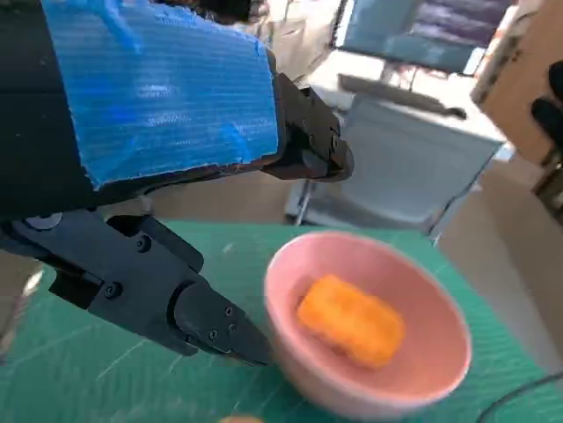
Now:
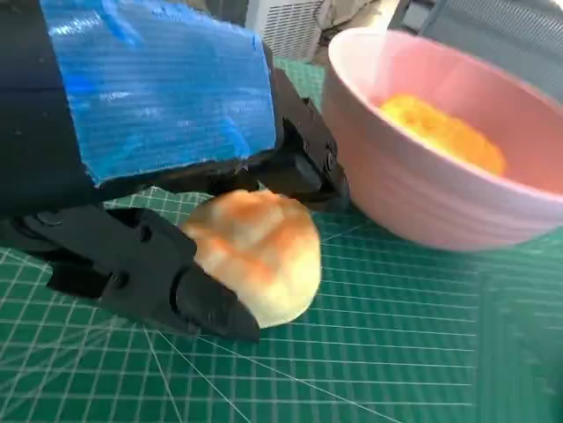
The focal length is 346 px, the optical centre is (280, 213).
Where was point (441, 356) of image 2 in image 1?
out of view
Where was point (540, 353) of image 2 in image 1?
out of view
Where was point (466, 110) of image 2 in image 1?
[370, 278]
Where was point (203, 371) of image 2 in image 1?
out of view
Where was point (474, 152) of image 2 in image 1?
[378, 321]
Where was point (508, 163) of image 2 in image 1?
[404, 319]
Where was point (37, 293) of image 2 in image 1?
out of view
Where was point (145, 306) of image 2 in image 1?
on the gripper
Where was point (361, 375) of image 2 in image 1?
out of view
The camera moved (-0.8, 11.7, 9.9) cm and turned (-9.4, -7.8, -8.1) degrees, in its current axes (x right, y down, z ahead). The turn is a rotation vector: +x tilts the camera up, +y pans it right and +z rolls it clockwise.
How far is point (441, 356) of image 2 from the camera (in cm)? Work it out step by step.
Match in image 1: out of view, so can't triangulate
Depth ≈ 19.5 cm
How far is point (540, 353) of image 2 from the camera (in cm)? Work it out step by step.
Match in image 1: out of view, so can't triangulate
Depth ≈ 21.5 cm
